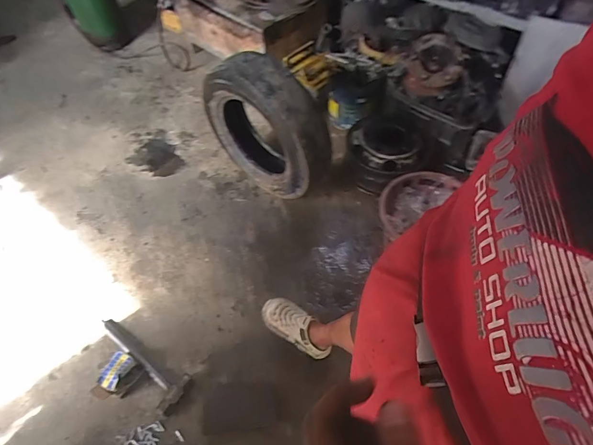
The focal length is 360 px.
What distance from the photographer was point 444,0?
6.380ft

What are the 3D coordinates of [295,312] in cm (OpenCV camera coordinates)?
(-0.5, 32.2, 130.2)

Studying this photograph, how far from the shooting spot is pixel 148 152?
189.6 cm

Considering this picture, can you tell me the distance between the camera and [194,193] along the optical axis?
1.777 meters

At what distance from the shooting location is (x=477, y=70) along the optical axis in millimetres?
1788

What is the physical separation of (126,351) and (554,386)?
4.783 ft

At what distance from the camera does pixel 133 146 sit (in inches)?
74.46

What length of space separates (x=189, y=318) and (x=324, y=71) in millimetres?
1503

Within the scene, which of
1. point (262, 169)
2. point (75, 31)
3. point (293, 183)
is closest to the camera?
point (293, 183)

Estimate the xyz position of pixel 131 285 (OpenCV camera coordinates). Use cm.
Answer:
(-69.1, 26.3, 151.7)

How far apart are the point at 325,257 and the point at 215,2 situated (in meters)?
1.471

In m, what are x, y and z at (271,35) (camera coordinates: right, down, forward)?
(-0.143, -1.053, 2.044)

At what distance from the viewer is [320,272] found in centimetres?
157.5

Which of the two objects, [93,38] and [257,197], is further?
[93,38]

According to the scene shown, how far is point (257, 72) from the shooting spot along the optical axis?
1308mm

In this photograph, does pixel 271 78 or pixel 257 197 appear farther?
pixel 257 197

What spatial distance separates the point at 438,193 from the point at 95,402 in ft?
4.843

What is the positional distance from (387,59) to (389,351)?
1.847m

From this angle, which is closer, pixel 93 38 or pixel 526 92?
pixel 526 92

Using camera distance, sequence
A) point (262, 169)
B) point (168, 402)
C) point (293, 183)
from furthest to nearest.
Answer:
point (262, 169)
point (293, 183)
point (168, 402)

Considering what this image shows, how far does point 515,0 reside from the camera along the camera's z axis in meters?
1.795

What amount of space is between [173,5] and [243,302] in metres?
1.790

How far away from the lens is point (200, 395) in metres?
1.277
